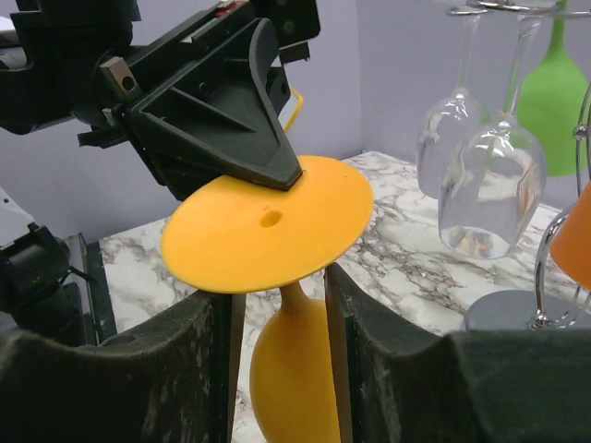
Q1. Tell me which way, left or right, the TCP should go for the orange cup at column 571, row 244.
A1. Right for the orange cup at column 571, row 244.

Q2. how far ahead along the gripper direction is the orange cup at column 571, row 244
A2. 50 mm forward.

